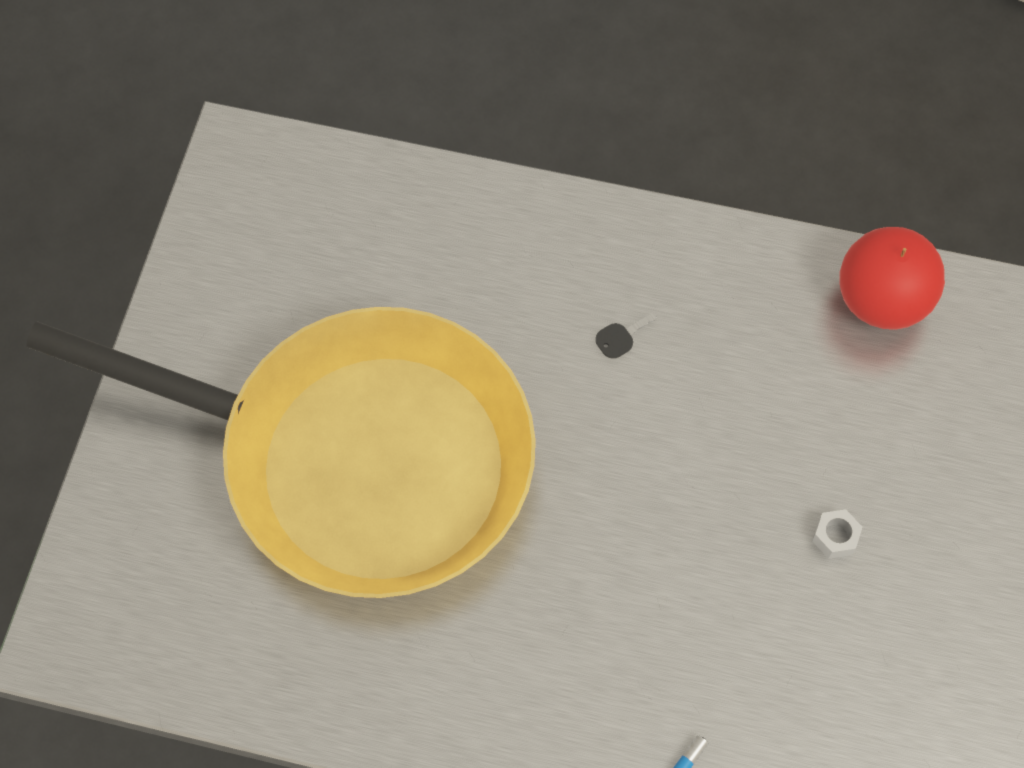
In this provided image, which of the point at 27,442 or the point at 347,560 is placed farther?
the point at 27,442

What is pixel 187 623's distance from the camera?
123.1 cm

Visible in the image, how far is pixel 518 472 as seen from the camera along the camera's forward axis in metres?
1.247

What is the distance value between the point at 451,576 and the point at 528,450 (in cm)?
11.7

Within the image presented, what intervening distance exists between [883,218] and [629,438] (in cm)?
92.8

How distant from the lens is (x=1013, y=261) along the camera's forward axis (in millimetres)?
2067

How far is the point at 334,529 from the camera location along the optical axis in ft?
4.122

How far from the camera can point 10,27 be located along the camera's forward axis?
7.292 feet

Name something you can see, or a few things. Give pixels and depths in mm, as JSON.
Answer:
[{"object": "pan", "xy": [359, 445], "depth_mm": 1285}, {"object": "key", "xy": [619, 337], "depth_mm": 1323}]

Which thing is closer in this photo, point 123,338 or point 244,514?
point 244,514

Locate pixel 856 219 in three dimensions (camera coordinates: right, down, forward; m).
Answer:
(0.446, -0.213, 2.093)

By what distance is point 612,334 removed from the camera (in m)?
1.324

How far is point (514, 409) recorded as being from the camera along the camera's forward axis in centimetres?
126.5

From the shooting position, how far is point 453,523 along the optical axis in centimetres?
125.8

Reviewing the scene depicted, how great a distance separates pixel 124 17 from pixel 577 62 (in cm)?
62.8

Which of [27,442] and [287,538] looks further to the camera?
[27,442]

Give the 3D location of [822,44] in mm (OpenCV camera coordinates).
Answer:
(423, -463, 2203)

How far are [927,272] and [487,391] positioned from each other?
0.359m
